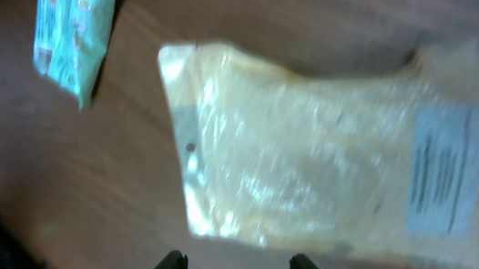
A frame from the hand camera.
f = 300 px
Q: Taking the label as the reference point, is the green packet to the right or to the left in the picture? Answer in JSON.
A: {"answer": "left"}
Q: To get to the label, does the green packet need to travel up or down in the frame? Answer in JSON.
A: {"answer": "down"}
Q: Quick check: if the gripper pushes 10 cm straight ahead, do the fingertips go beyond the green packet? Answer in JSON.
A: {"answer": false}
